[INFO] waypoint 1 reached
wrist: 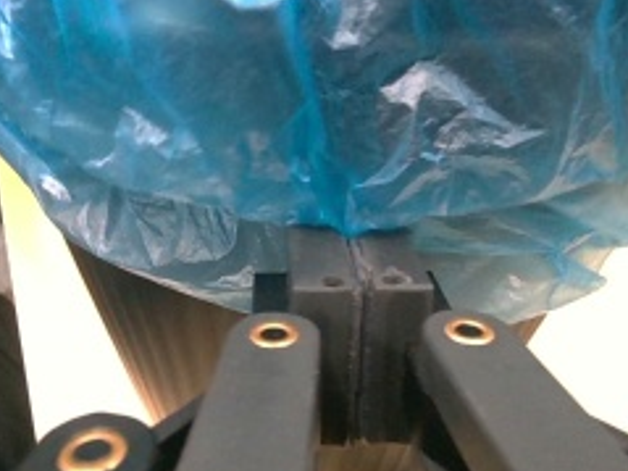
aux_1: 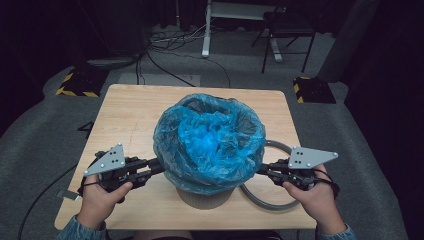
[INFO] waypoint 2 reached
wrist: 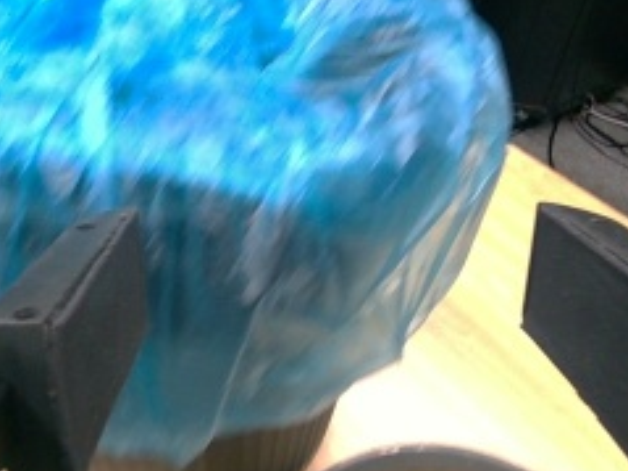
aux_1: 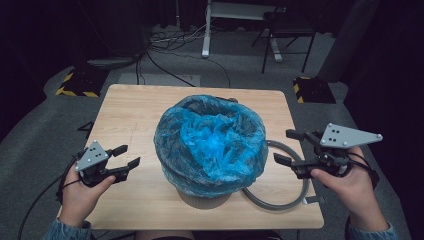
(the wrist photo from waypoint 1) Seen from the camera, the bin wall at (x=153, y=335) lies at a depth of 17.1 cm.
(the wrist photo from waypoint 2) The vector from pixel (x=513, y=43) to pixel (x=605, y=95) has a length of 57.5 cm.
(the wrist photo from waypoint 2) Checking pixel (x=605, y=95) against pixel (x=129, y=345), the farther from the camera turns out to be pixel (x=605, y=95).
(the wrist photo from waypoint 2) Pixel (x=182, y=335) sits 15.8 cm from the camera.
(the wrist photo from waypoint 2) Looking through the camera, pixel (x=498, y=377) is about 42.9 cm away.
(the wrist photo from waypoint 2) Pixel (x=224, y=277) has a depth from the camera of 14.9 cm.
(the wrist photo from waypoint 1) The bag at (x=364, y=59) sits 8.1 cm from the camera.
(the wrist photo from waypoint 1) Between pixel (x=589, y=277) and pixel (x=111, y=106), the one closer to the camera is pixel (x=111, y=106).
